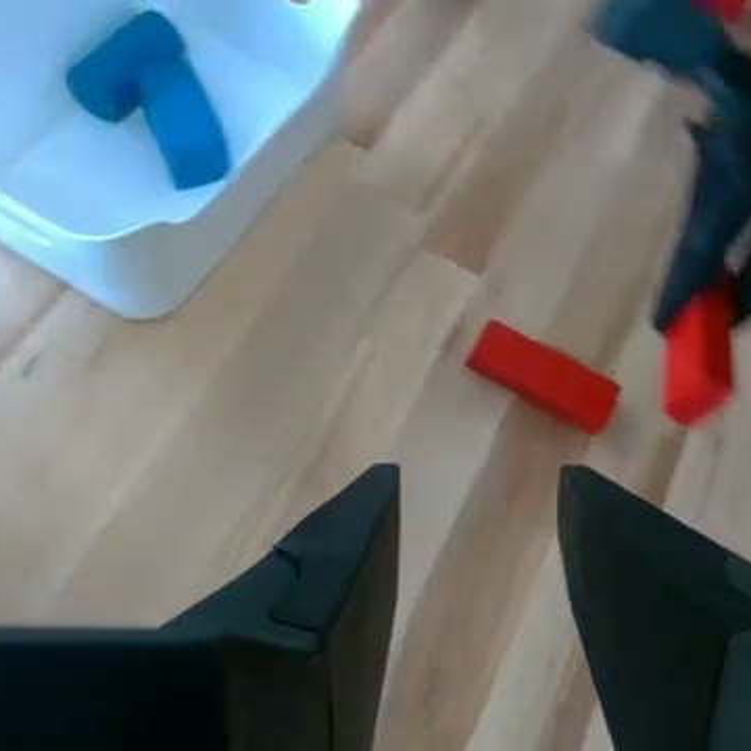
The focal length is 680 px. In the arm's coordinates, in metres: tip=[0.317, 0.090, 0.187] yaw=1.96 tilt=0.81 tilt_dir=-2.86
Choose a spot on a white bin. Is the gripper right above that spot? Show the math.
White bin: pixel (55, 176)
Where the gripper would land: (403, 630)
Offset right in the image ≈ -0.191 m
Offset up in the image ≈ 0.224 m
Image right, in the arm's axes = (cos(yaw), sin(yaw)) = (cos(1.96), sin(1.96)) = (-0.379, 0.925)
Image up, in the arm's axes = (-sin(yaw), cos(yaw)) = (-0.925, -0.379)
Move = offset right × image right + offset up × image up = -0.191 × (-0.379, 0.925) + 0.224 × (-0.925, -0.379) = (-0.135, -0.262) m
Target = tip + move = (0.317, 0.090) + (-0.135, -0.262) = (0.182, -0.172) m
Length of the move = √((-0.135)² + (-0.262)²) = 0.295 m
Lined up (within 0.02 m)? 0.295 ≥ 0.02, so no
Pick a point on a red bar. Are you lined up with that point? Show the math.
Red bar: pixel (514, 361)
Where the gripper would land: (403, 630)
Offset right in the image ≈ 0.051 m
Offset up in the image ≈ 0.125 m
Image right, in the arm's axes = (cos(yaw), sin(yaw)) = (cos(1.96), sin(1.96)) = (-0.379, 0.925)
Image up, in the arm's axes = (-sin(yaw), cos(yaw)) = (-0.925, -0.379)
Move = offset right × image right + offset up × image up = 0.051 × (-0.379, 0.925) + 0.125 × (-0.925, -0.379) = (-0.135, 0.000) m
Target = tip + move = (0.317, 0.090) + (-0.135, 0.000) = (0.182, 0.090) m
Length of the move = √((-0.135)² + 0.000²) = 0.135 m
Lined up (within 0.02 m)? 0.135 ≥ 0.02, so no
